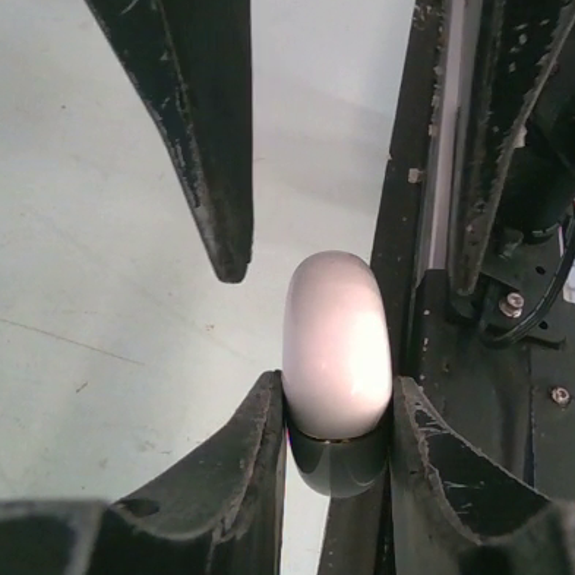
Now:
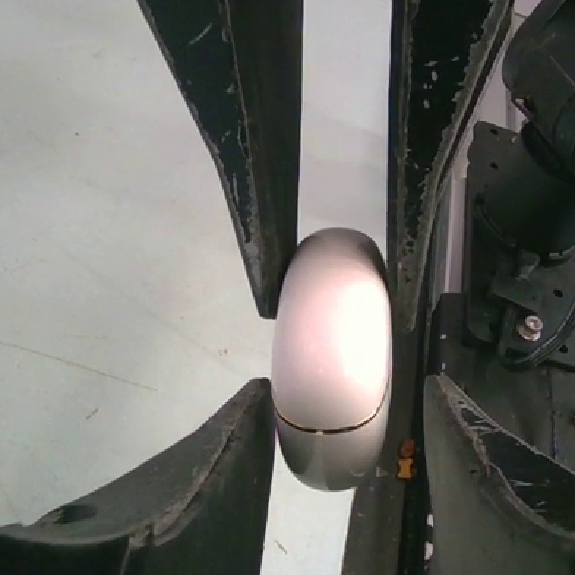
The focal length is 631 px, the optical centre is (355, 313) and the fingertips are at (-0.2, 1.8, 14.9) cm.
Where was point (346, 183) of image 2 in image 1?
[337, 160]
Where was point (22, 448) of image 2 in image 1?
[14, 421]
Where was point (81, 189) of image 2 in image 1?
[67, 163]
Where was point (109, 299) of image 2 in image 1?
[97, 274]
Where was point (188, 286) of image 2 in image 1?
[176, 262]
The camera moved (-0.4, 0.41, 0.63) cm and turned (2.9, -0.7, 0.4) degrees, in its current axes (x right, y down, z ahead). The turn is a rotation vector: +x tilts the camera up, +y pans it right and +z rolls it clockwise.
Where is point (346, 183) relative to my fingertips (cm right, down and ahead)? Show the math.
Match in image 1: (337, 160)
Lens distortion: small, but the point shifts too little to triangulate reliably
Depth by eye ≈ 39.0 cm
Right of the camera = (x - centre x) × depth / focal length = (346 - 355) × 39.0 / 631 = -0.6 cm
Down from the camera = (y - centre y) × depth / focal length = (183 - 313) × 39.0 / 631 = -8.0 cm
From the fingertips = (right, down, depth) - fingertips = (-0.6, -8.0, 39.0) - (-0.2, 1.8, 14.9) = (-0.4, -9.8, 24.1) cm
Between the fingers? no
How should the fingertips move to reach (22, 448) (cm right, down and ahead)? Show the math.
Match in image 1: (14, 421)
Lens distortion: small
With the camera's turn undone = (14, 421) rotated by (-2.9, 0.7, -0.4) degrees = (21, 456)
Shift in y = 456 - 448 = 8 px, too small to triangulate
Depth by eye ≈ 24.4 cm
Right of the camera = (x - centre x) × depth / focal length = (22 - 355) × 24.4 / 631 = -12.9 cm
Down from the camera = (y - centre y) × depth / focal length = (448 - 313) × 24.4 / 631 = 5.2 cm
From the fingertips = (right, down, depth) - fingertips = (-12.9, 5.2, 24.4) - (-0.2, 1.8, 14.9) = (-12.7, 3.4, 9.5) cm
Between the fingers? no
